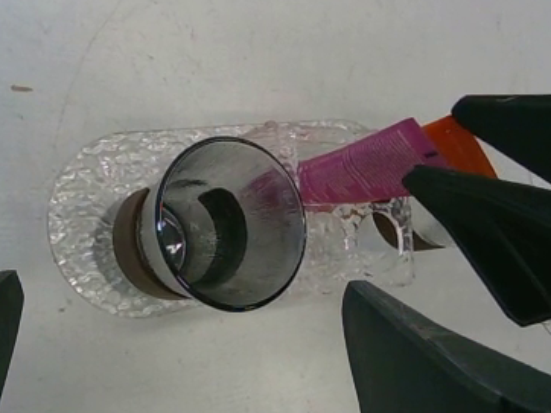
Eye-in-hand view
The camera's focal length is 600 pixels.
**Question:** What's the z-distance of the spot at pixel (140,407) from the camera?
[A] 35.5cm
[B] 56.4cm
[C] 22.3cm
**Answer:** [A] 35.5cm

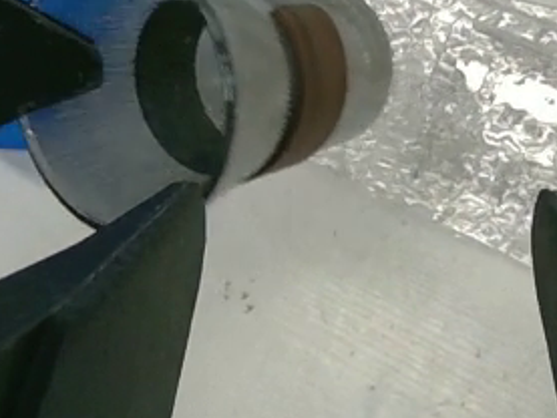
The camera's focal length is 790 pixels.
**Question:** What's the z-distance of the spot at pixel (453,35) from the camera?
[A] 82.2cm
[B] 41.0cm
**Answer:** [B] 41.0cm

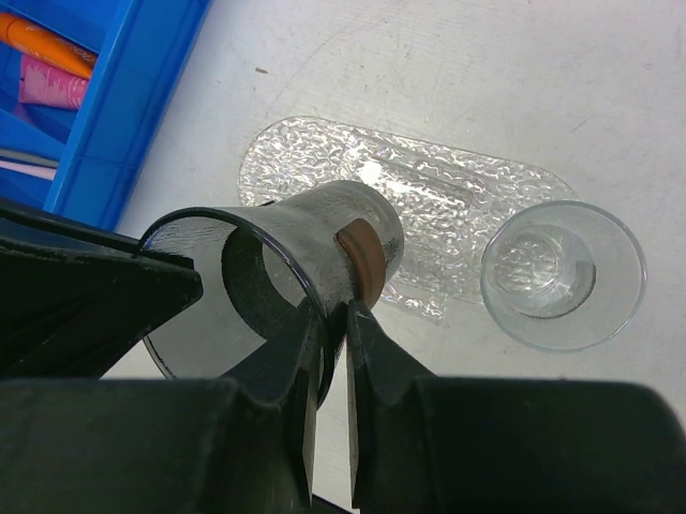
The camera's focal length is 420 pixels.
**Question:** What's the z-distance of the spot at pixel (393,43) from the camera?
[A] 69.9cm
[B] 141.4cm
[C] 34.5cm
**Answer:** [C] 34.5cm

